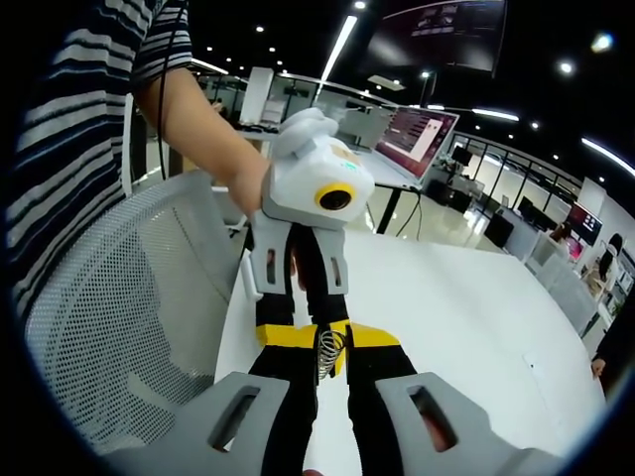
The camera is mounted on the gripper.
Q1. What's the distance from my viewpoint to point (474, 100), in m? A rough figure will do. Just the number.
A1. 3.24

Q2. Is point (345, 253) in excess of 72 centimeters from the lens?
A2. no

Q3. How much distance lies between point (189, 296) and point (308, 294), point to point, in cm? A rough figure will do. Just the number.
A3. 16

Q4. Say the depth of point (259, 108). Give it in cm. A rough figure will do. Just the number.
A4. 471

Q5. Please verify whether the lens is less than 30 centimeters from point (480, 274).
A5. no

